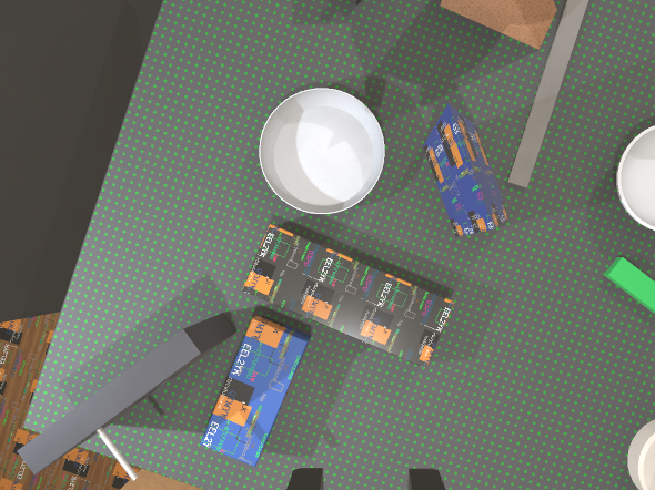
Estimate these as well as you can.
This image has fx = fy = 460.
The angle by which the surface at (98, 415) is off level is 0°.
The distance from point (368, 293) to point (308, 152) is 0.152 m.
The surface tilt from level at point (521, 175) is 0°.
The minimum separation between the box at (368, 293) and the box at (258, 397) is 0.019 m.
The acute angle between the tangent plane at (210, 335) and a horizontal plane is 90°.
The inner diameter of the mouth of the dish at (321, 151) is 0.116 m.
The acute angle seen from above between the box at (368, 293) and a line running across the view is 23°.
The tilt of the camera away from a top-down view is 4°.
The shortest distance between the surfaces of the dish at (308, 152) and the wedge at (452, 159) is 0.040 m.
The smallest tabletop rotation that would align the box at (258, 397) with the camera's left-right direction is 67°.
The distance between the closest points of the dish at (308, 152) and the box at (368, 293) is 0.023 m.
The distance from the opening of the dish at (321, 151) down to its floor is 0.022 m.
